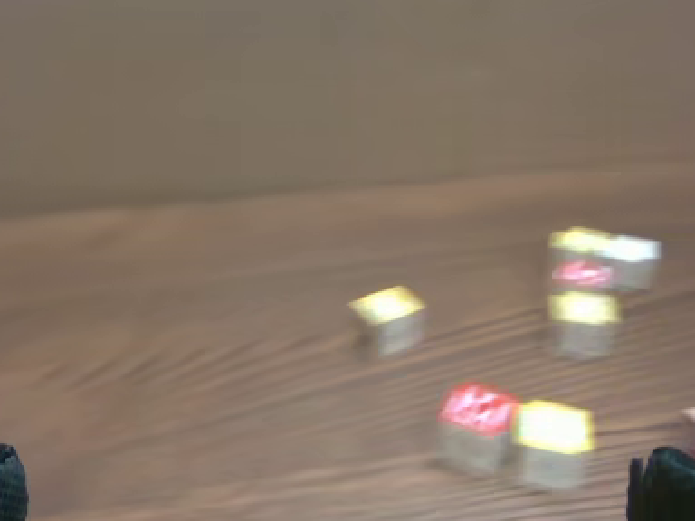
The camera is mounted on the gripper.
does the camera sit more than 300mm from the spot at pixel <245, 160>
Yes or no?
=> yes
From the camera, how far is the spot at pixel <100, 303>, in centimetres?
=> around 44cm
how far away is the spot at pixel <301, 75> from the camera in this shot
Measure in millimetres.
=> around 583mm
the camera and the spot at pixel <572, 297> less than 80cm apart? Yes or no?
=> yes
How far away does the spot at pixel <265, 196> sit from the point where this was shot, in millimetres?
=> around 621mm
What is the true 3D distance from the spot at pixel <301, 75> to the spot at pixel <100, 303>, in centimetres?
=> around 29cm
